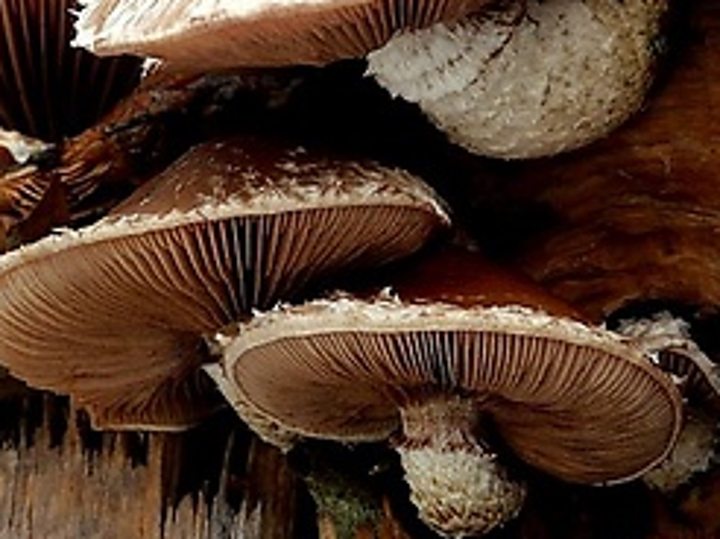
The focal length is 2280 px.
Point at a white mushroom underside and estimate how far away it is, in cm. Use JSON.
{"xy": [537, 62], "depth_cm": 37.7}
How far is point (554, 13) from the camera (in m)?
0.376
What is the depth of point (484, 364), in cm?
36.8
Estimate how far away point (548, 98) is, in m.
0.382
